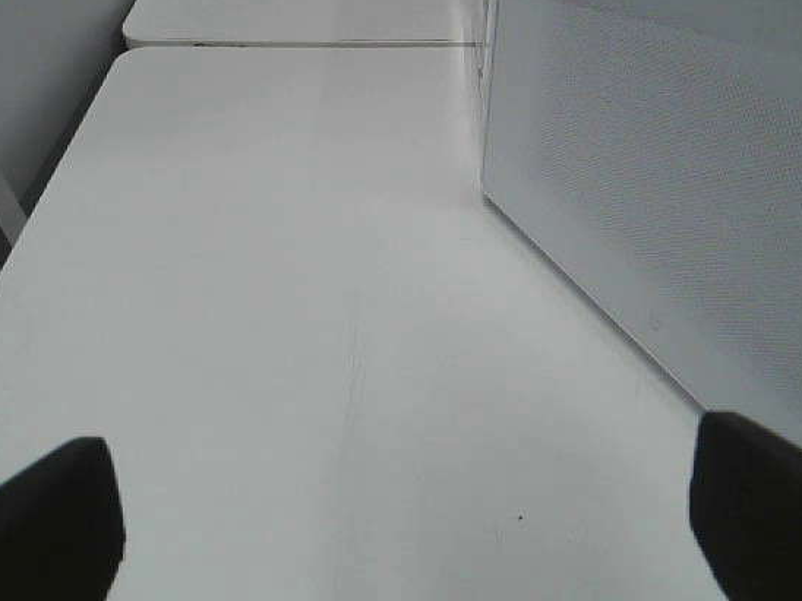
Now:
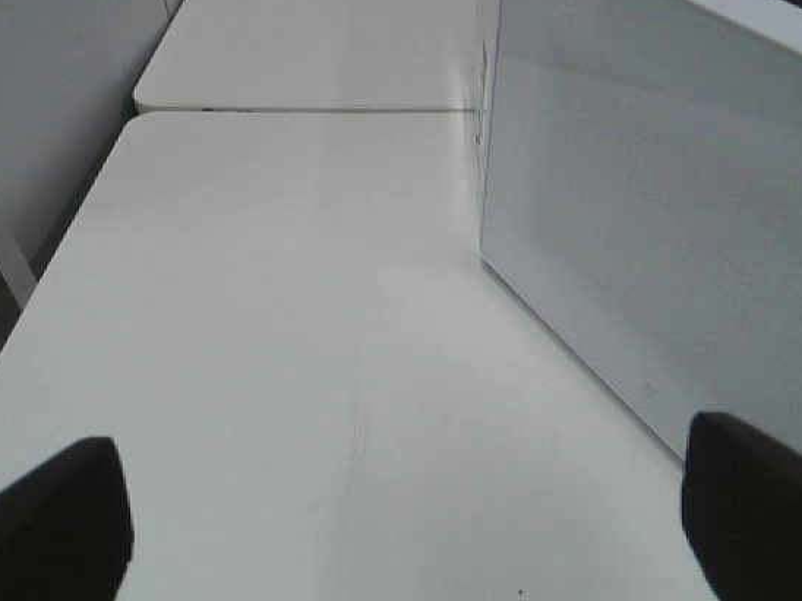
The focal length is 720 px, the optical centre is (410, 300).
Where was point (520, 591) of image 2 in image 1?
[519, 517]
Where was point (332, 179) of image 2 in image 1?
[329, 114]
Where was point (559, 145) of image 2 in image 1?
[564, 66]
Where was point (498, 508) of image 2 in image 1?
[497, 440]
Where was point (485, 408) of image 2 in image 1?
[485, 343]
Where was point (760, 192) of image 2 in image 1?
[774, 103]
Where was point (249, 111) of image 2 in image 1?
[242, 46]
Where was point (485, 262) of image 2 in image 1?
[486, 197]
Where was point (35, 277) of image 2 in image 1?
[25, 214]
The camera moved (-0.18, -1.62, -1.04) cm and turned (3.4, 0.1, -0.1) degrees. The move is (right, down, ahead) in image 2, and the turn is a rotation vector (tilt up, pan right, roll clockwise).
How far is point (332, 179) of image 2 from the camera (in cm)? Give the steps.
Match in image 1: (329, 114)
Lens distortion: small
Without the rotation = (329, 114) rotated by (-3.4, -0.1, 0.1) degrees = (329, 159)
Shift in y = 159 - 179 = -20 px
Pixels from centre = 159 - 300 = -141 px
Depth = (focal length × move down - pixels from centre × move ahead) / shift = (720 × (-1.62) - (-141) × (-1.04)) / (-20) = (-1166.4 - 146.64) / (-20) = -1313.04 / (-20) = 65.7 cm
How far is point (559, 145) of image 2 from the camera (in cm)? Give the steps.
Match in image 1: (564, 66)
Lens distortion: small
Without the rotation = (564, 66) rotated by (-3.4, -0.1, 0.1) degrees = (560, 113)
Shift in y = 113 - 145 = -32 px
Pixels from centre = 113 - 300 = -187 px
Depth = (focal length × move down - pixels from centre × move ahead) / shift = (720 × (-1.62) - (-187) × (-1.04)) / (-32) = (-1166.4 - 194.48) / (-32) = -1360.88 / (-32) = 42.5 cm
